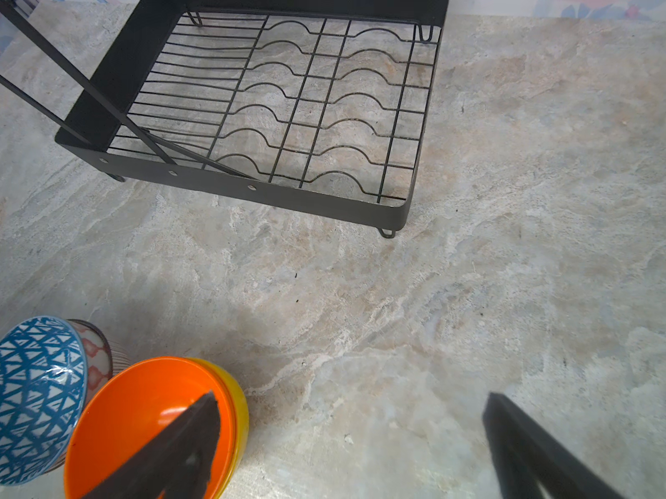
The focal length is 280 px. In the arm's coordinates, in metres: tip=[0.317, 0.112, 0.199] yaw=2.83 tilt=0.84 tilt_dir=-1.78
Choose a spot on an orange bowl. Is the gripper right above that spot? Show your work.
Orange bowl: at (147, 415)
Spot straight below the gripper: (371, 379)
Gap right in the image: about -0.178 m
Gap up in the image: about -0.023 m
Image right, in the arm's axes = (cos(yaw), sin(yaw)) = (cos(2.83), sin(2.83)) = (-0.952, 0.307)
Image up, in the arm's axes = (-sin(yaw), cos(yaw)) = (-0.307, -0.952)
Move = gap right * image right + gap up * image up = -0.178 * (-0.952, 0.307) + (-0.023) * (-0.307, -0.952) = (0.177, -0.033) m
Target = tip + move = (0.317, 0.112) + (0.177, -0.033) = (0.494, 0.079) m
Distance to move = sqrt(0.177^2 + (-0.033)^2) = 0.180 m
Lined up (within 0.02 m)? 0.180 >= 0.02, so no
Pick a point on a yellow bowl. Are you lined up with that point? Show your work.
Yellow bowl: at (239, 411)
Spot straight below the gripper: (371, 379)
Gap right in the image: about -0.097 m
Gap up in the image: about -0.018 m
Image right, in the arm's axes = (cos(yaw), sin(yaw)) = (cos(2.83), sin(2.83)) = (-0.952, 0.307)
Image up, in the arm's axes = (-sin(yaw), cos(yaw)) = (-0.307, -0.952)
Move = gap right * image right + gap up * image up = -0.097 * (-0.952, 0.307) + (-0.018) * (-0.307, -0.952) = (0.098, -0.013) m
Target = tip + move = (0.317, 0.112) + (0.098, -0.013) = (0.415, 0.099) m
Distance to move = sqrt(0.098^2 + (-0.013)^2) = 0.099 m
Lined up (within 0.02 m)? 0.099 >= 0.02, so no
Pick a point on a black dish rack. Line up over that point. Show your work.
Black dish rack: at (251, 194)
Spot straight below the gripper: (371, 379)
Gap right in the image: about -0.122 m
Gap up in the image: about 0.172 m
Image right, in the arm's axes = (cos(yaw), sin(yaw)) = (cos(2.83), sin(2.83)) = (-0.952, 0.307)
Image up, in the arm's axes = (-sin(yaw), cos(yaw)) = (-0.307, -0.952)
Move = gap right * image right + gap up * image up = -0.122 * (-0.952, 0.307) + 0.172 * (-0.307, -0.952) = (0.063, -0.201) m
Target = tip + move = (0.317, 0.112) + (0.063, -0.201) = (0.380, -0.089) m
Distance to move = sqrt(0.063^2 + (-0.201)^2) = 0.211 m
Lined up before moving (within 0.02 m)? 0.211 >= 0.02, so no
